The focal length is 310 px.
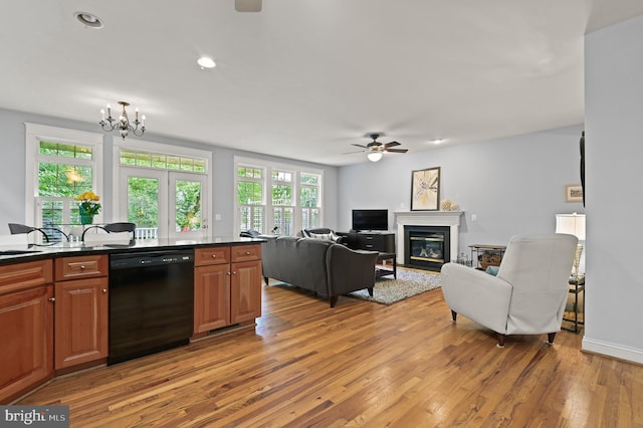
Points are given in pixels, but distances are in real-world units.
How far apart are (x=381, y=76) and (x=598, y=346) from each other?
316 centimetres

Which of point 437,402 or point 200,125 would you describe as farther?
point 200,125

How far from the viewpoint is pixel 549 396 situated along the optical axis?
79.6 inches

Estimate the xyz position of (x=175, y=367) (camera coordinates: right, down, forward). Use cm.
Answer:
(-113, 118, 243)

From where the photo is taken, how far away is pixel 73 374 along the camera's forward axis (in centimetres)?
229

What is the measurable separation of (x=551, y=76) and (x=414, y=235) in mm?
4418

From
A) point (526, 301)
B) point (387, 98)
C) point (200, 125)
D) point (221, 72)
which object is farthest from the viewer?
point (200, 125)

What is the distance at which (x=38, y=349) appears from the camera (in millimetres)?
2074

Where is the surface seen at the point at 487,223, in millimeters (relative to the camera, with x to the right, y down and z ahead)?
(3278, 188, 6195)

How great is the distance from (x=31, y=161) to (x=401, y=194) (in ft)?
22.7

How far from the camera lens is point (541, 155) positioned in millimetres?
5539

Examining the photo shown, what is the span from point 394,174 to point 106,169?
600 centimetres

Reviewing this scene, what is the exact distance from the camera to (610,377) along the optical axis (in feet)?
7.39

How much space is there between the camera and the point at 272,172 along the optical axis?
7781 millimetres

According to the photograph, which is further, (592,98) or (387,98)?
(387,98)

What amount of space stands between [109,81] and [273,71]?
1864 millimetres

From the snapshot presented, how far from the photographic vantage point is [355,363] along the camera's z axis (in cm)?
249

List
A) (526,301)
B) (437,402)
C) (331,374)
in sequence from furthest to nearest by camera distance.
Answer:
(526,301), (331,374), (437,402)

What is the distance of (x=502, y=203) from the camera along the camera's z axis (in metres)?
6.00

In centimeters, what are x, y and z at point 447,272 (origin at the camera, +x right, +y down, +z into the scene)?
(132, 61, 329)

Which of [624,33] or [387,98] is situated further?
[387,98]

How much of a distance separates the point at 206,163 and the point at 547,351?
20.2 feet

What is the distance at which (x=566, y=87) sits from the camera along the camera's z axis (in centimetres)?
366
